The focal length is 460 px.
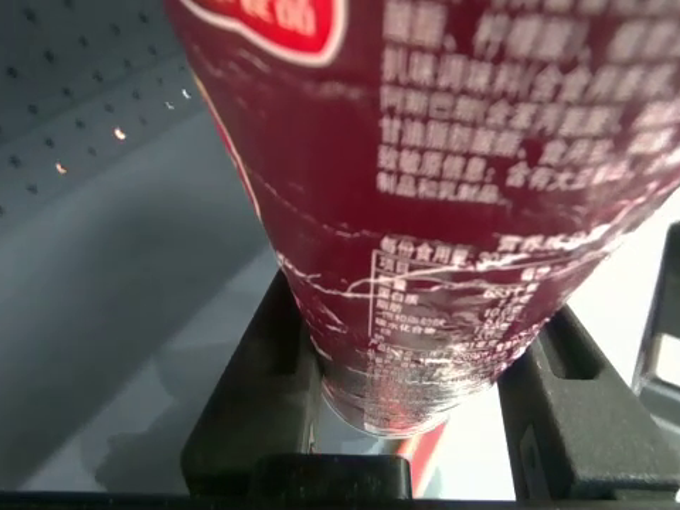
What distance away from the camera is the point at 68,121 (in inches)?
13.19

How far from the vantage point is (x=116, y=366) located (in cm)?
26.2

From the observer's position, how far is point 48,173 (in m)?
0.34

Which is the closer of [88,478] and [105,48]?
[88,478]

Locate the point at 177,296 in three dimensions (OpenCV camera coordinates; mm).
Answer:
(-100, 26, 294)

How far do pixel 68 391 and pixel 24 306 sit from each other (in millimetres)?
67

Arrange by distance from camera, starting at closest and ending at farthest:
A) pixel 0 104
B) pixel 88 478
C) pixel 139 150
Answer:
pixel 88 478
pixel 0 104
pixel 139 150

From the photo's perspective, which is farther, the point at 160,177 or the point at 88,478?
the point at 160,177

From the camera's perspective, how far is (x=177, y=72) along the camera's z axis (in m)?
0.40

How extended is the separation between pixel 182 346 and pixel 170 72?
0.24 meters

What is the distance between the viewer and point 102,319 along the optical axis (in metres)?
0.28

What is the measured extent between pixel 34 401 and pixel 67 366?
0.073ft

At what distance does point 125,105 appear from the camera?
36.8 cm

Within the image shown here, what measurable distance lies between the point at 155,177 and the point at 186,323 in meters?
0.14

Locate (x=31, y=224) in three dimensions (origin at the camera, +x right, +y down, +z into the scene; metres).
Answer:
(-0.211, -0.021, 0.329)

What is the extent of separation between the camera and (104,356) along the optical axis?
10.46 inches

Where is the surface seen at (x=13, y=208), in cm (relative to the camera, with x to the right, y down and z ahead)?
(-22.2, -3.1, 32.8)

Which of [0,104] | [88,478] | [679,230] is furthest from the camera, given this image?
[679,230]

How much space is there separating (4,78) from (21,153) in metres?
0.05

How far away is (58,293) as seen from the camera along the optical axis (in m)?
0.29

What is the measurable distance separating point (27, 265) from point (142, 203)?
8.2 centimetres

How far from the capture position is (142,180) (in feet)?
1.19

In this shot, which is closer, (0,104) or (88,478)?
(88,478)
